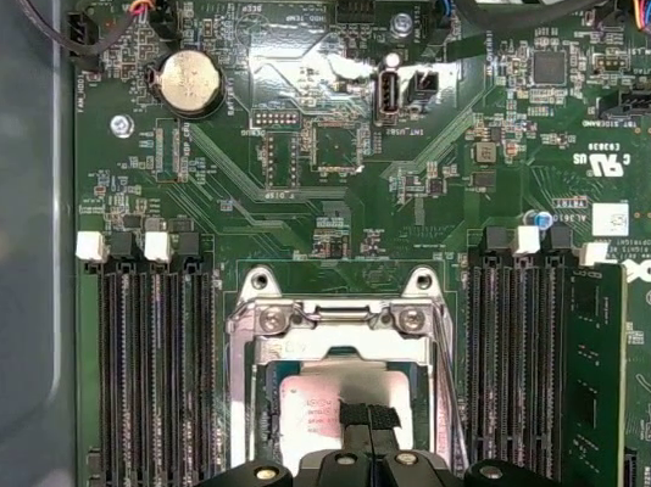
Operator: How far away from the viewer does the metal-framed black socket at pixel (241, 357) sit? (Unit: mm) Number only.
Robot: 166
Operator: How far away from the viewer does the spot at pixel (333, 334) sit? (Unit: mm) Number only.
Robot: 161
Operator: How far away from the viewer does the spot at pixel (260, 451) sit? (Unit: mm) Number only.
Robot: 166
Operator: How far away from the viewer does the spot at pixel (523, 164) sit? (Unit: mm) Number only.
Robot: 167
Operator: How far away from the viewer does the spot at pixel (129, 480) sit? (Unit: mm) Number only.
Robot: 166
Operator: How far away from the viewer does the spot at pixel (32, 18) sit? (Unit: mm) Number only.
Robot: 135
